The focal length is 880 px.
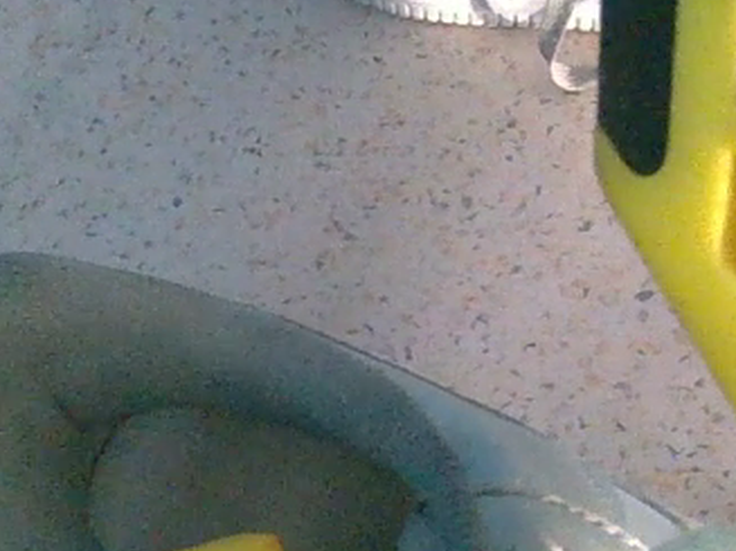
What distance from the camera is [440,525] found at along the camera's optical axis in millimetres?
122

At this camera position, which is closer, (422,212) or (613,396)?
(613,396)

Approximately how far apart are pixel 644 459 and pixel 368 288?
0.294 feet

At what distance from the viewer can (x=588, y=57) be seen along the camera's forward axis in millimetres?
266

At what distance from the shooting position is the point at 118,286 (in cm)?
14.5

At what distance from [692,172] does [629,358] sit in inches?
7.01

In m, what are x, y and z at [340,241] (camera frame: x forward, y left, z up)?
(0.261, 0.007, 0.010)

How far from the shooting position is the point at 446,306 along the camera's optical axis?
0.807ft

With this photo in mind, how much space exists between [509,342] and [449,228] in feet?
0.129

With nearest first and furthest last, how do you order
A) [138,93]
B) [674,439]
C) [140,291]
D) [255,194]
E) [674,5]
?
[674,5], [140,291], [674,439], [255,194], [138,93]

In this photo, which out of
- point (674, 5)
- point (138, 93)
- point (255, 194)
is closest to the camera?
point (674, 5)

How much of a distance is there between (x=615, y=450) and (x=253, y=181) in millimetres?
135

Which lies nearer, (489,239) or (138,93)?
(489,239)

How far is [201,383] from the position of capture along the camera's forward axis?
0.493ft

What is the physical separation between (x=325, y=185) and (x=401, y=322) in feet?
0.168

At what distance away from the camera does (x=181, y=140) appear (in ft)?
0.939

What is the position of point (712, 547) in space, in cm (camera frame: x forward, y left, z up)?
(7.0, -2.9, -2.3)

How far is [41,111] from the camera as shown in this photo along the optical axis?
0.991 ft

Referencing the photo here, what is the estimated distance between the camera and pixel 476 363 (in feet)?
0.781

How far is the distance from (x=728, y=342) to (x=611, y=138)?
18mm

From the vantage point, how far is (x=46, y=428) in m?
0.148

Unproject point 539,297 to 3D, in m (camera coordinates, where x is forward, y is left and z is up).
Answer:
(0.241, -0.048, -0.006)
